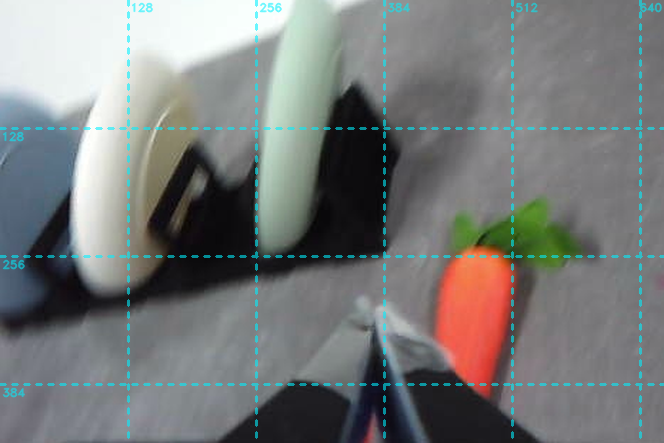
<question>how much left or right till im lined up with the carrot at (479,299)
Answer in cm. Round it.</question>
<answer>Right: 6 centimeters</answer>
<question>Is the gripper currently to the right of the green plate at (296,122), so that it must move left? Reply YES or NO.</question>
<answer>YES</answer>
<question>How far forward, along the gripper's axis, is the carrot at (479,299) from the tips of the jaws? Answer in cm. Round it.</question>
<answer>Roughly 19 centimeters</answer>
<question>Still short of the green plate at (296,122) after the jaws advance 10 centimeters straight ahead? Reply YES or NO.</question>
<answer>YES</answer>
